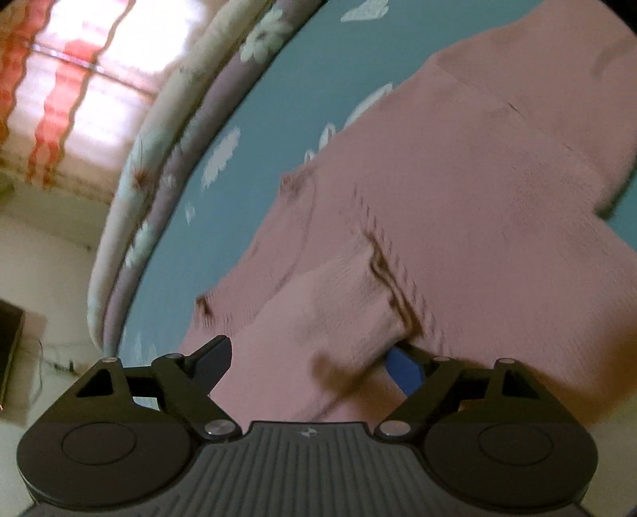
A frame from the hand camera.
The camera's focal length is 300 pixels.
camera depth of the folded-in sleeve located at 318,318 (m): 0.200
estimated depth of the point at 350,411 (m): 0.157
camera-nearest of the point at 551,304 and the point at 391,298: point at 551,304
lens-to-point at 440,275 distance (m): 0.139
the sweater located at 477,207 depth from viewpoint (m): 0.129
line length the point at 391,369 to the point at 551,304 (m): 0.080
